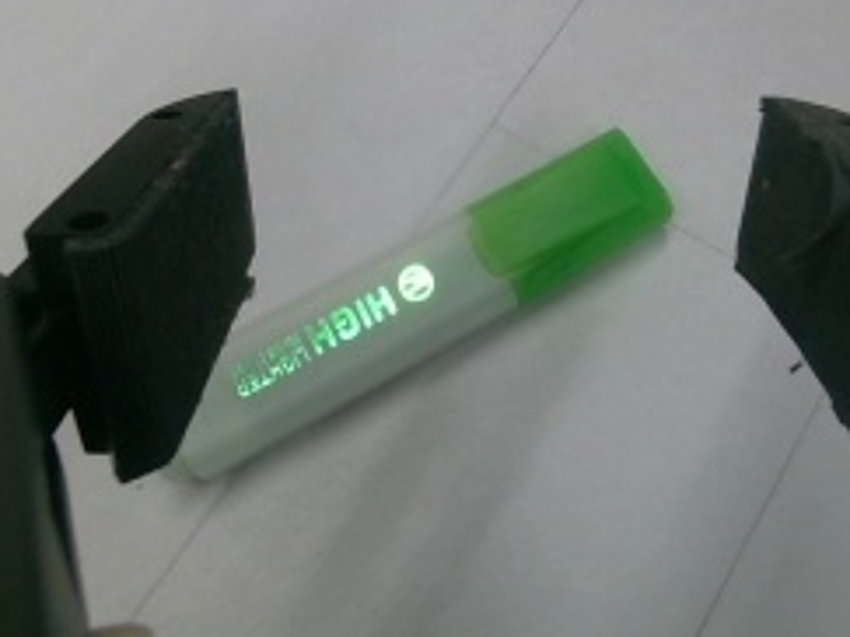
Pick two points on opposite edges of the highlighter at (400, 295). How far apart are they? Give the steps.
True span: about 2.2 cm
Endpoints: (381, 261), (433, 352)
Span in the image = sqrt((433 - 381)^2 + (352 - 261)^2) = 105 px
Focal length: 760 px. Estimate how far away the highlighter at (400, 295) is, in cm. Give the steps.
Depth = focal length * true span / span in the image = 760 * 2.2 / 105 = 15.9 cm
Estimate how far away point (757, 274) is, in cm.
11.3
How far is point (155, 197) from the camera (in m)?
0.083
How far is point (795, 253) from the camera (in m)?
0.101
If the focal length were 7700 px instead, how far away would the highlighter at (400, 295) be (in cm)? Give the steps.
Depth = focal length * true span / span in the image = 7700 * 2.2 / 105 = 161.3 cm
